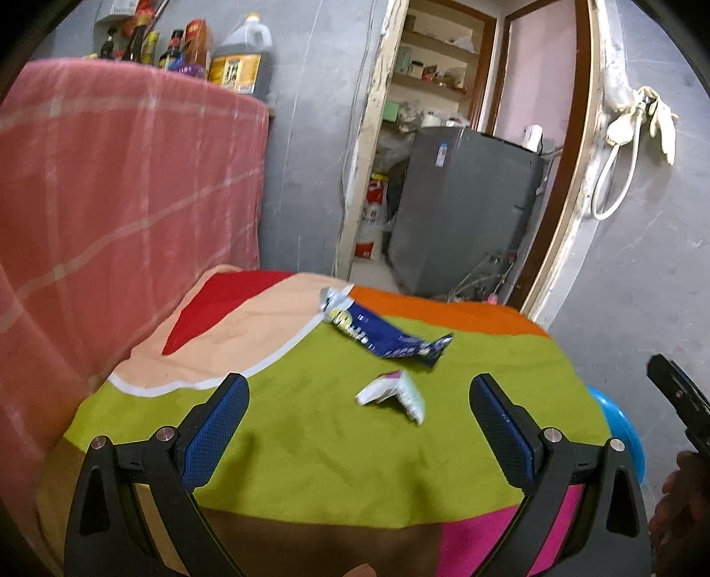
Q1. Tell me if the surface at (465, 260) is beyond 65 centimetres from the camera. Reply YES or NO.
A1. YES

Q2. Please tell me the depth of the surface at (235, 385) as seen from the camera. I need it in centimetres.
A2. It's roughly 9.9 centimetres from the lens.

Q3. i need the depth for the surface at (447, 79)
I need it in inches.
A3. Estimated at 54.0 inches.

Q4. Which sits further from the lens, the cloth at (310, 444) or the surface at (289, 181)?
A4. Probably the surface at (289, 181).

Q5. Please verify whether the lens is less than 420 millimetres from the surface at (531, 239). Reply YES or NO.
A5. NO

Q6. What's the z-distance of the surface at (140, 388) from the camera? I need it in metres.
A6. Depth: 0.141 metres.

